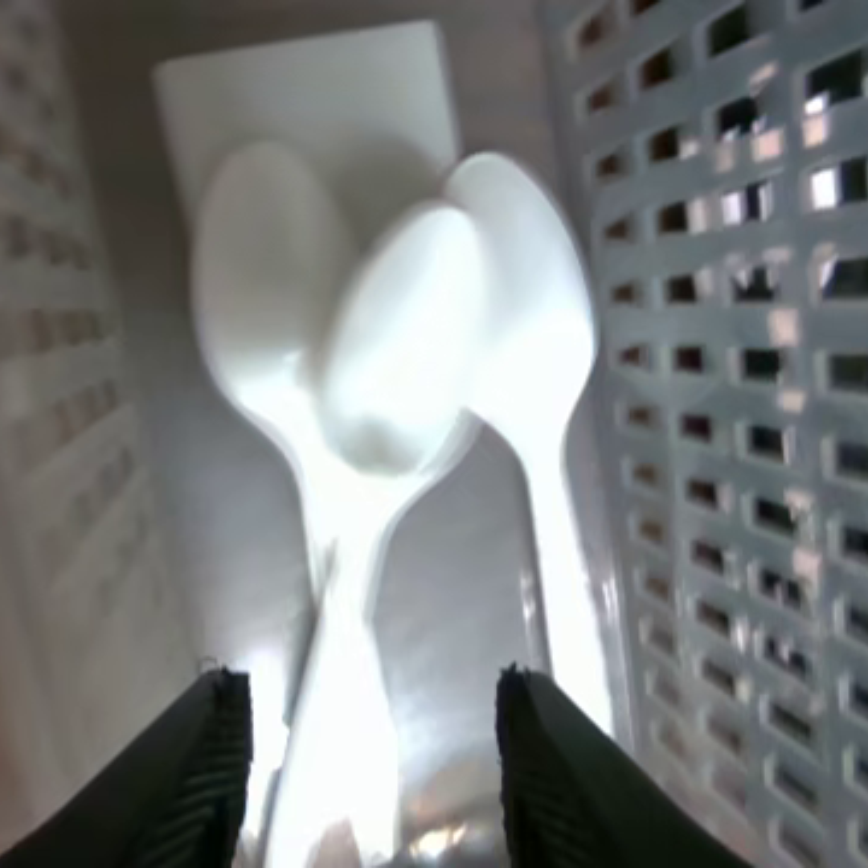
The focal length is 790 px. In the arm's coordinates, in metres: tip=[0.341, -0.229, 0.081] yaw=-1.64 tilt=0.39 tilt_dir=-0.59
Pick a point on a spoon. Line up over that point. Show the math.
Spoon: at (538, 358)
Going straight down, the gripper lands at: (284, 537)
Offset right in the picture ≈ 0.057 m
Offset up in the picture ≈ 0.042 m
Picture right, in the arm's axes = (cos(yaw), sin(yaw)) = (cos(-1.64), sin(-1.64)) = (-0.069, -0.998)
Picture up, in the arm's axes = (-sin(yaw), cos(yaw)) = (0.998, -0.069)
Move = offset right × picture right + offset up × picture up = 0.057 × (-0.069, -0.998) + 0.042 × (0.998, -0.069) = (0.038, -0.060) m
Target = tip + move = (0.341, -0.229) + (0.038, -0.060) = (0.379, -0.289) m
Distance to move = √(0.038² + (-0.060)²) = 0.071 m
Already lined up (within 0.02 m)? 0.071 ≥ 0.02, so no
